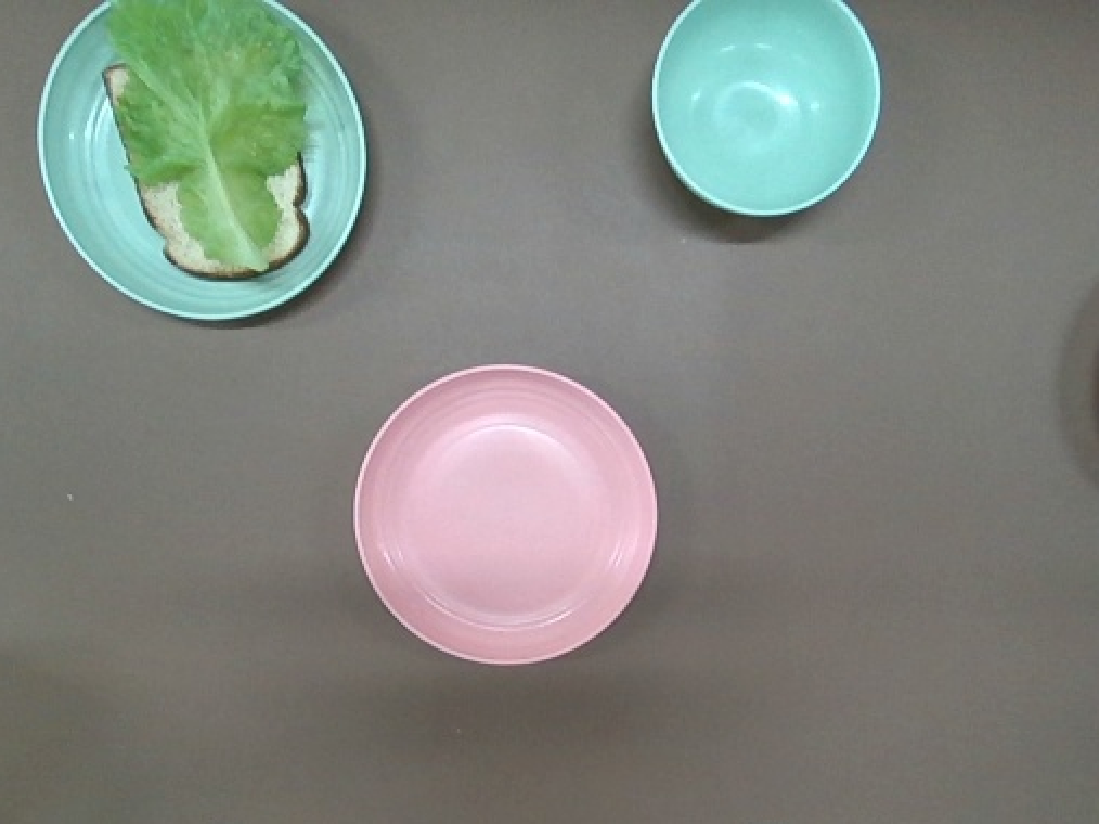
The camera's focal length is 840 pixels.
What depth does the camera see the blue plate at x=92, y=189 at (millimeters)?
529 mm, roughly.
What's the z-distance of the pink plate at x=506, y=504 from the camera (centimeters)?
I'd estimate 57.5 cm.
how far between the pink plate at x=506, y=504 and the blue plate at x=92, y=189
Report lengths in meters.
About 0.331 m apart.
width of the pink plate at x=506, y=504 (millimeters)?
I'd put it at 197 mm.
